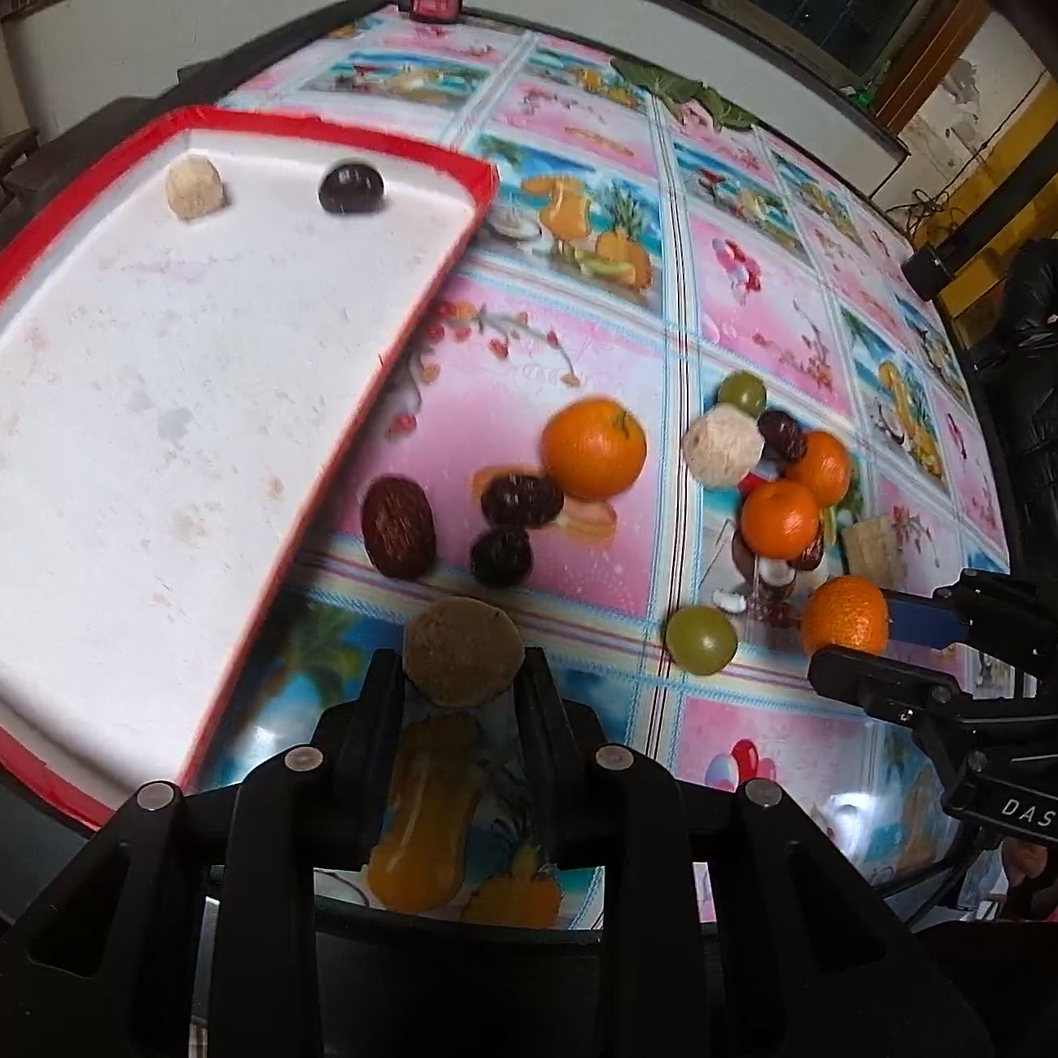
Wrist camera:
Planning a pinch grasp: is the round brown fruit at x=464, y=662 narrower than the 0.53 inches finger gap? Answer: nope
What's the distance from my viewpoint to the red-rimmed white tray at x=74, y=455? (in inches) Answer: 5.7
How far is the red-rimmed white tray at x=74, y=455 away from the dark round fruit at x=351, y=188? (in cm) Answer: 16.2
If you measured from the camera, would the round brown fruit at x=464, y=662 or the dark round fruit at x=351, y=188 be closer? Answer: round brown fruit
